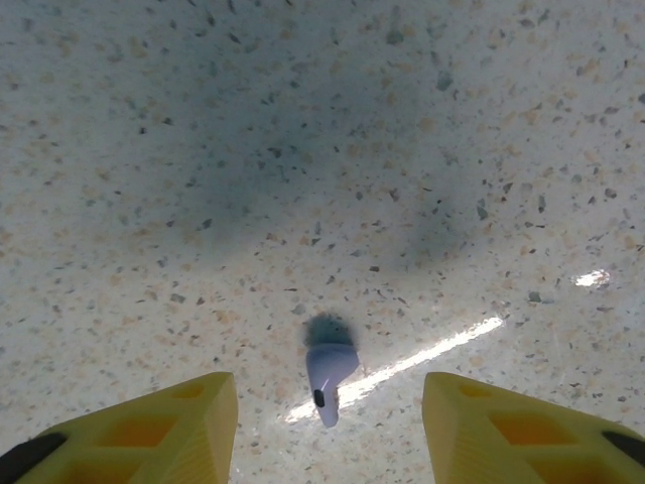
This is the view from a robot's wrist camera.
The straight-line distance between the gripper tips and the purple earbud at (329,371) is 0.025 m.
